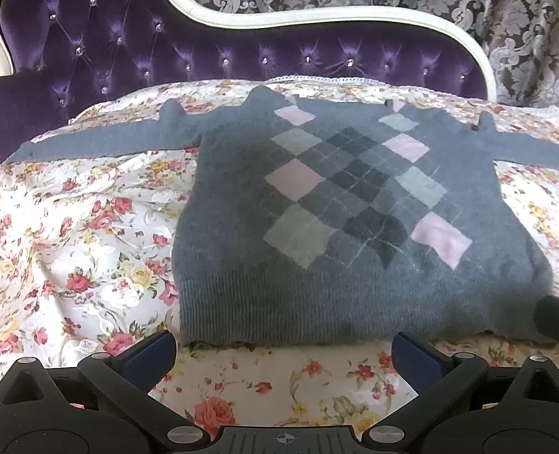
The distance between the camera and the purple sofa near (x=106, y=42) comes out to 614 millimetres.
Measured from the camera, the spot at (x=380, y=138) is 427 millimetres away.
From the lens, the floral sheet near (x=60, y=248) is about 255 millimetres away.
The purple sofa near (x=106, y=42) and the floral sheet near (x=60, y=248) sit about 598 millimetres from each other.
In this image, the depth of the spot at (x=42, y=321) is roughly 179 millimetres.
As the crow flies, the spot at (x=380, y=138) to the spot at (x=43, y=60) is 703 millimetres.
